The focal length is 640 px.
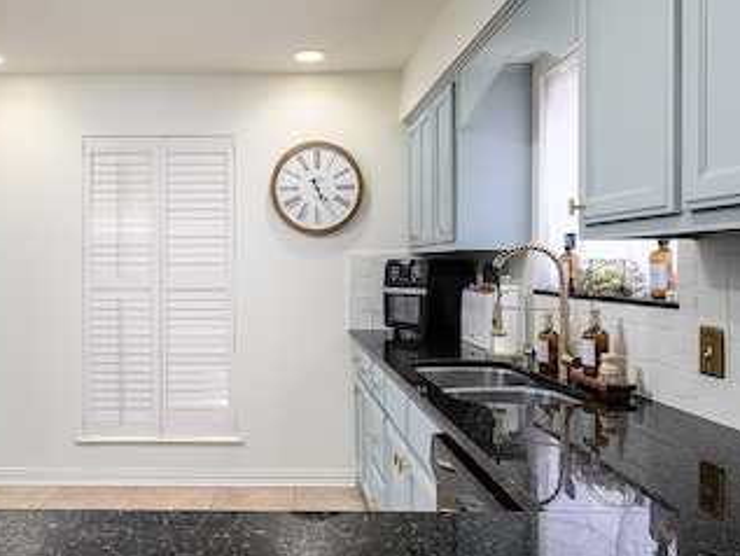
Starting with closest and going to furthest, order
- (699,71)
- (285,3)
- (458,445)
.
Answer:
(699,71)
(458,445)
(285,3)

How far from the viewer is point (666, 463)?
1.40m

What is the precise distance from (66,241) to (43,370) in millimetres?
796

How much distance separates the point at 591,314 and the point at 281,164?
7.03 ft

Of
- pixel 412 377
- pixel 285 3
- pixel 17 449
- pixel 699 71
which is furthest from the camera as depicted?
pixel 17 449

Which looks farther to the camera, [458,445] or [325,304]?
[325,304]

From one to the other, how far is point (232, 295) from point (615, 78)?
2700mm

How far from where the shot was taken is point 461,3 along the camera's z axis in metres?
2.70

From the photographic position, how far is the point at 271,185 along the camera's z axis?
12.5ft

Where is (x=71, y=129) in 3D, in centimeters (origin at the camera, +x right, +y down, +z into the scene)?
(-182, -90, 364)

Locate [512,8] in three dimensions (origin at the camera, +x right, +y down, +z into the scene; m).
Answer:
(0.44, -0.87, 2.16)

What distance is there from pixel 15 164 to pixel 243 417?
2069 millimetres

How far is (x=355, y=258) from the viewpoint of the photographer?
3914 millimetres

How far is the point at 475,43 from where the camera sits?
2.52 m

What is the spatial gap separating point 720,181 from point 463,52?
63.9 inches

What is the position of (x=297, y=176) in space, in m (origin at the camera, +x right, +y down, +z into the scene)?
(-0.46, -0.61, 3.83)

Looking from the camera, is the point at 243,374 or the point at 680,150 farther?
the point at 243,374

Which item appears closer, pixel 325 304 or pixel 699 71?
pixel 699 71

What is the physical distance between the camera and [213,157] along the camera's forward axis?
3760mm

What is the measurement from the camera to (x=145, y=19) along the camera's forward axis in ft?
9.49

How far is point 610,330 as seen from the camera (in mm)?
2257

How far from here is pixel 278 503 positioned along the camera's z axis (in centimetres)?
358

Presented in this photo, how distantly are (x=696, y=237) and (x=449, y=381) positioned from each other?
42.9 inches
